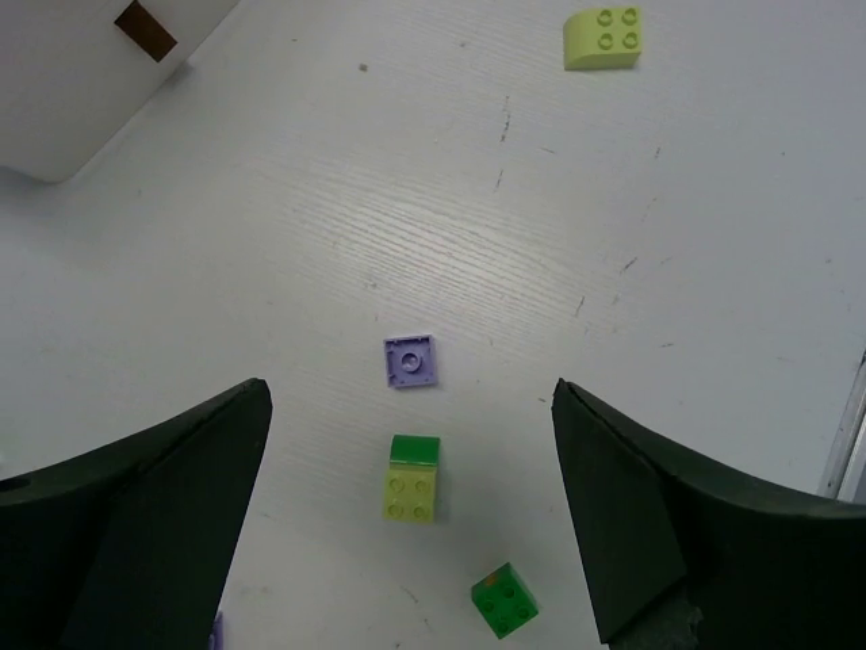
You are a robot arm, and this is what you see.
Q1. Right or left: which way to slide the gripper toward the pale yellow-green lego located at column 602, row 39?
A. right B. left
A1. A. right

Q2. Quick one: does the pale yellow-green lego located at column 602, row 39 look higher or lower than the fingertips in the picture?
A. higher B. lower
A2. A. higher

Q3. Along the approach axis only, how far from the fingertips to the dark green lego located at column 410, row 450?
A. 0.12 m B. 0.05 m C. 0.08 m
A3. C. 0.08 m

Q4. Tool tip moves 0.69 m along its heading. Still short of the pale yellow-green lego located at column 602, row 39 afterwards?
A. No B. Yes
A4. A. No

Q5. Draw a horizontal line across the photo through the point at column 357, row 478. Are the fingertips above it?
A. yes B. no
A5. A. yes

